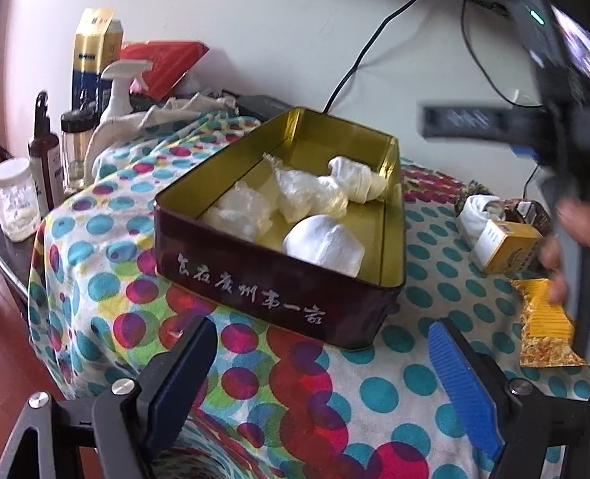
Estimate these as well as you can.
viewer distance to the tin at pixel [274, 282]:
176 millimetres
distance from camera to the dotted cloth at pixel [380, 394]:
170 millimetres
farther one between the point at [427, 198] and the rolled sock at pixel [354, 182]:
The point at [427, 198]
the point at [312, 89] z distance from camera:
562 millimetres
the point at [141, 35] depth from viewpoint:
624 millimetres
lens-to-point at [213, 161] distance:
247 millimetres
